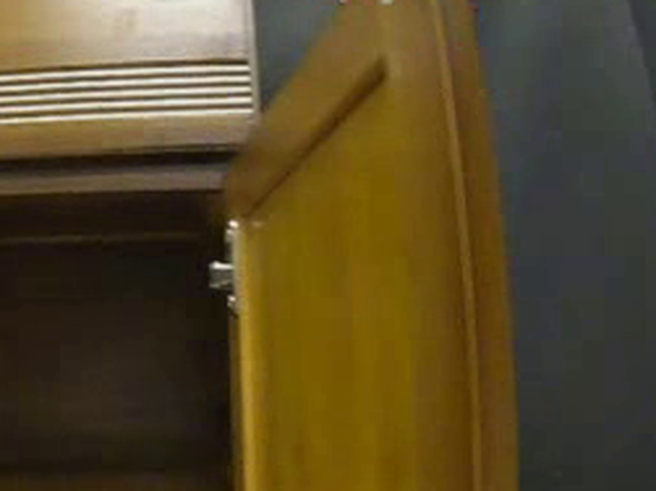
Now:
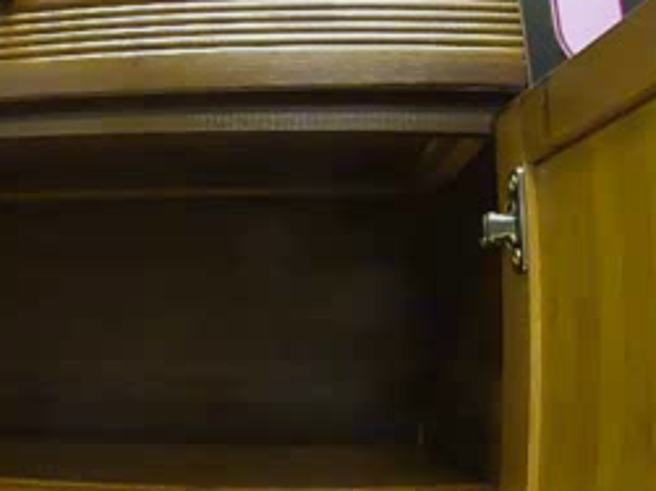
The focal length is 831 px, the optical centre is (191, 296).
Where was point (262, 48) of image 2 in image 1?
[10, 119]
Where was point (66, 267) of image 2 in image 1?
out of view
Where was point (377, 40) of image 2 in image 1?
[127, 108]
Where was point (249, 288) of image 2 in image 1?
[58, 325]
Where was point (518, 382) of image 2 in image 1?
[241, 411]
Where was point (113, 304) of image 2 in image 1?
out of view
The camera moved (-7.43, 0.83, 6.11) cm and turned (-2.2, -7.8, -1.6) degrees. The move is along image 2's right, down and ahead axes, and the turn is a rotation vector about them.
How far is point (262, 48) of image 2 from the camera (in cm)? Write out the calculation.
Same point in image 1: (10, 119)
Lens distortion: too large to triangulate
Depth by eye ≈ 40.8 cm
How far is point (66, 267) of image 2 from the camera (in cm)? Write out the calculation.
Same point in image 1: out of view, so can't triangulate
Depth by eye ≈ 80.5 cm
